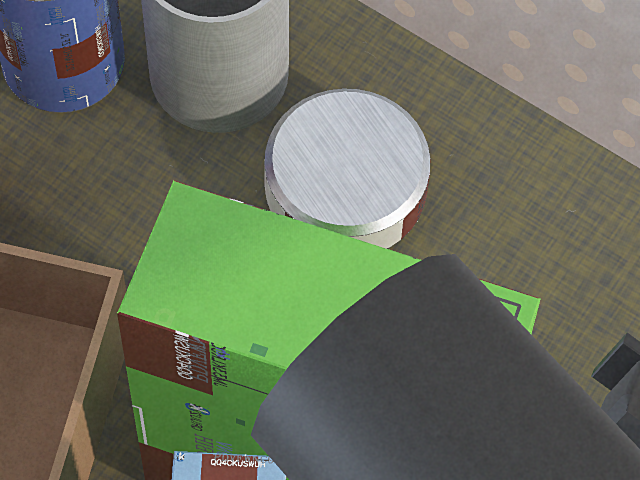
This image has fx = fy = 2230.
Input: Any idea how far the spot at pixel (134, 256) is from the can at (349, 166) in inches?
Output: 4.8
Input: the depth at the spot at pixel (308, 367) in inches?
Output: 22.9
Input: What's the camera depth reading for the can at (349, 166) in inches?
Output: 44.7
Input: How far away from the viewer does the spot at pixel (593, 293) sit in inches?
Output: 45.1
Input: Work out how far the spot at pixel (48, 350) is from the spot at pixel (552, 143). Use inches.
Output: 11.3
Input: How far is the spot at pixel (573, 375) from me, looking through this camera in inches?
Output: 44.3
Input: How far away from the viewer does the spot at pixel (552, 143) sit in inches?
Output: 46.5
